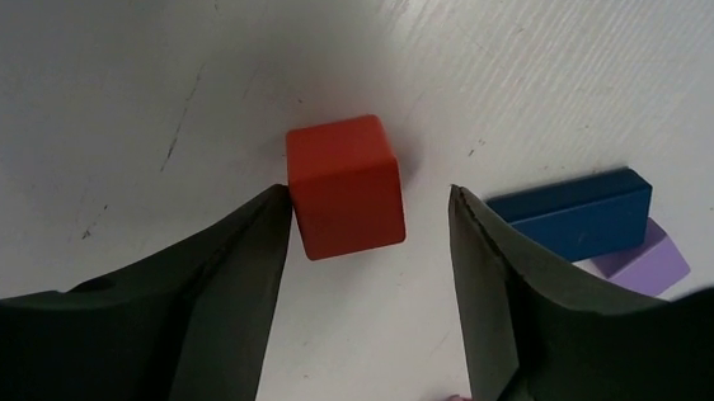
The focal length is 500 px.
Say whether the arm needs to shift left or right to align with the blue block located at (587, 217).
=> Right.
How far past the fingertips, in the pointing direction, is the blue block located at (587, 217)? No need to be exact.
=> About 1cm.
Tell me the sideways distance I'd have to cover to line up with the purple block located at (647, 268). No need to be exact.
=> Right by 11cm.
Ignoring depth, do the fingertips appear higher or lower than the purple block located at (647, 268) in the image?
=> Higher.
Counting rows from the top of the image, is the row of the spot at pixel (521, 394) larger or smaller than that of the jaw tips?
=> Larger.
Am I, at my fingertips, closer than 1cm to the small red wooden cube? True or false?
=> False.
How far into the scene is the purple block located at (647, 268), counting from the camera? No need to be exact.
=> About 20cm.
